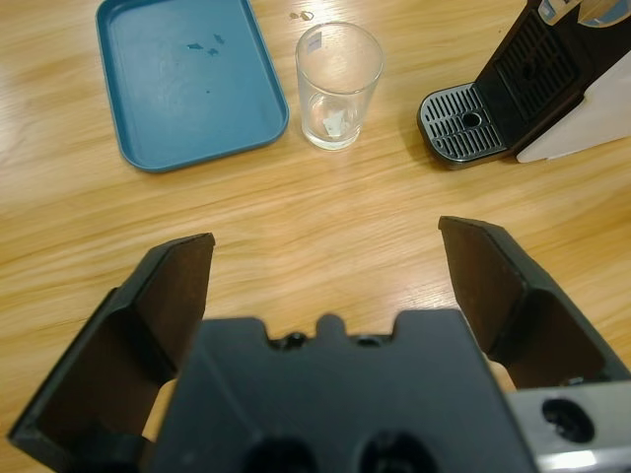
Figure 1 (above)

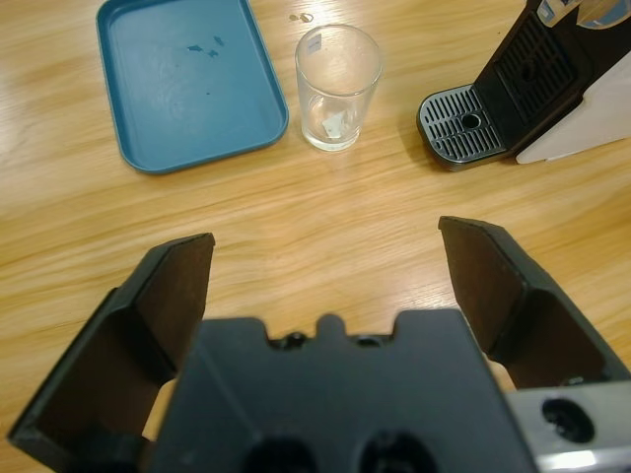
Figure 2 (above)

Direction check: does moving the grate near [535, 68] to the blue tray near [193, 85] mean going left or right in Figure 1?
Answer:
left
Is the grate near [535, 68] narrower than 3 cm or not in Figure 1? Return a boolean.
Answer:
false
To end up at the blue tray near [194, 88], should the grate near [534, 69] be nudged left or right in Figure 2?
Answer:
left
